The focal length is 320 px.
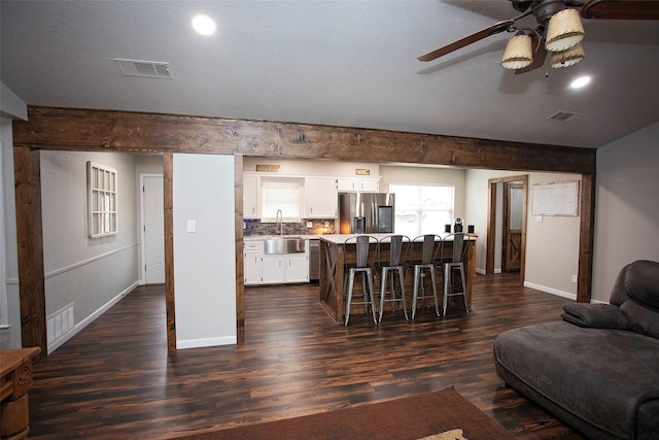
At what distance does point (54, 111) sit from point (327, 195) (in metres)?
4.33

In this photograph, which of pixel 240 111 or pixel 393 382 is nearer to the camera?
pixel 393 382

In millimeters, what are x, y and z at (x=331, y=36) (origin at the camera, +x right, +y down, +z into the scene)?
(11, -1347, 2342)

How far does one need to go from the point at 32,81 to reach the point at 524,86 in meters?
4.49

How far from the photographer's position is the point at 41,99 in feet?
9.37

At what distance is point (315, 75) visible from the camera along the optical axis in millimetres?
2799

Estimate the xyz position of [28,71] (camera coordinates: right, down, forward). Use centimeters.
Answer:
(-238, -117, 252)

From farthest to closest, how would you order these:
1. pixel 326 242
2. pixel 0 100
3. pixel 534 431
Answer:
pixel 326 242 → pixel 0 100 → pixel 534 431

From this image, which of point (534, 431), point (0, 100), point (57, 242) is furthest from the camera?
point (57, 242)

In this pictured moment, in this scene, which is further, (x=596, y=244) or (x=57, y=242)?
(x=596, y=244)

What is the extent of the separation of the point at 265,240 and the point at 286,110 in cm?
314

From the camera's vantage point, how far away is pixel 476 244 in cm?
738

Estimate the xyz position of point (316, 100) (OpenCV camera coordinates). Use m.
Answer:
(-0.13, -1.17, 3.13)

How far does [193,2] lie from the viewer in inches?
78.7

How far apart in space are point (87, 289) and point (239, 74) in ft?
10.9

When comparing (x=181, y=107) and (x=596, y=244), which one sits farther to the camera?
(x=596, y=244)

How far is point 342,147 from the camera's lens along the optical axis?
12.0 feet

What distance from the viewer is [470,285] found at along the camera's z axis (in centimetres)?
458

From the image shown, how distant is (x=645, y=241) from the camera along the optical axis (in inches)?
172

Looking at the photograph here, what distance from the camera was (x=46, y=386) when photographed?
2574 mm

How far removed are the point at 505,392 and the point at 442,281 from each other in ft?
7.31

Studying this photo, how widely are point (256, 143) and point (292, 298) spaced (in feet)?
9.05

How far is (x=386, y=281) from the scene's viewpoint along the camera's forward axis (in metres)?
4.47
